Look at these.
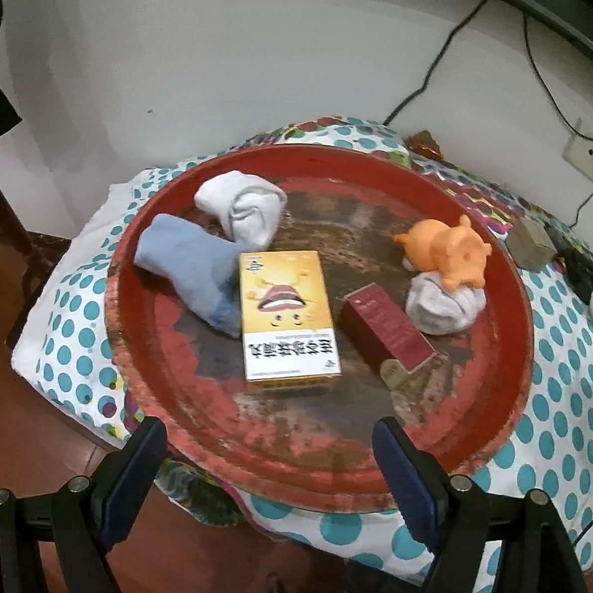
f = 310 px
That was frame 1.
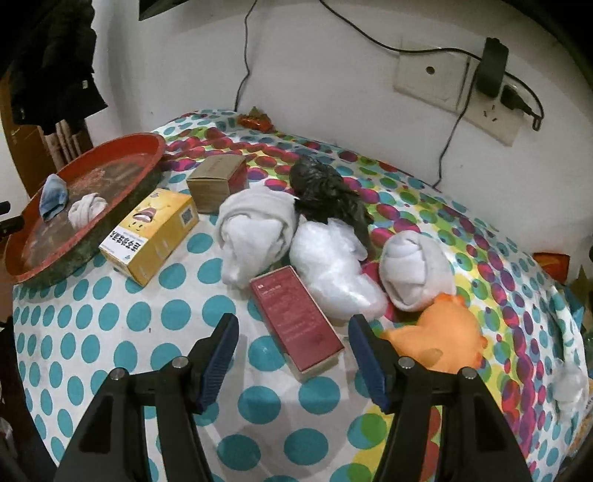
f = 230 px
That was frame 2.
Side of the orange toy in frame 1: right.
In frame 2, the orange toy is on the right.
